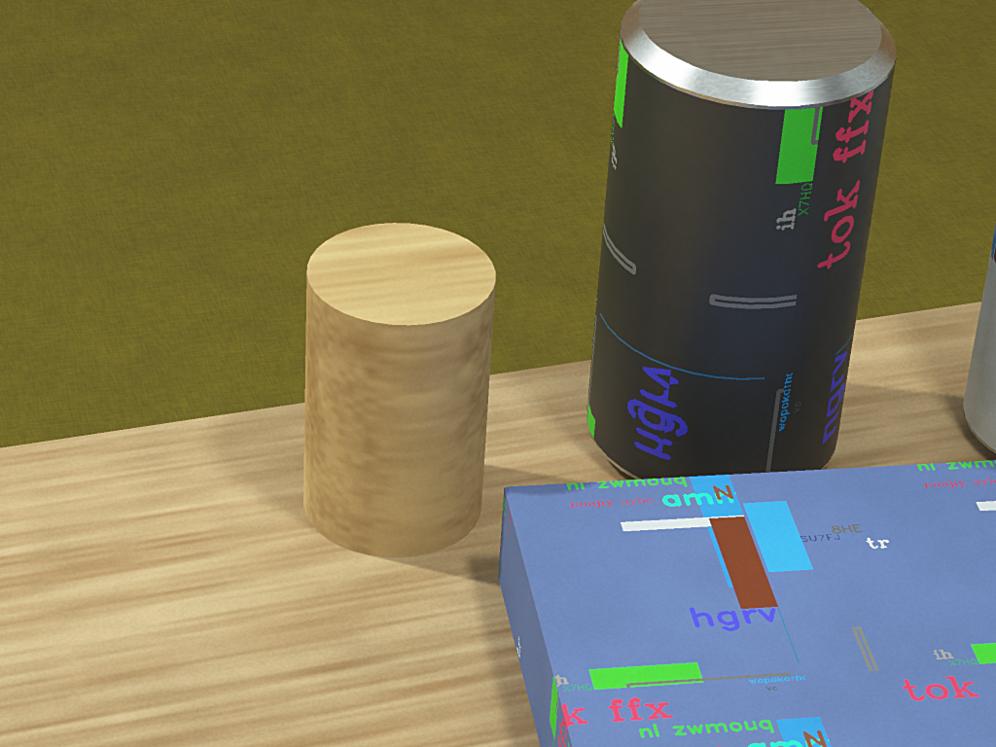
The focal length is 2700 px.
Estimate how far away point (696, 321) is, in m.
0.65
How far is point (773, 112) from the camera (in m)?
0.62
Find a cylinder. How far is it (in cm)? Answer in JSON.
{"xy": [397, 388], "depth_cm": 63.5}
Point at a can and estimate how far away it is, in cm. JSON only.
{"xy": [735, 232], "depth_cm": 63.8}
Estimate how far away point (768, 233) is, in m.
0.64
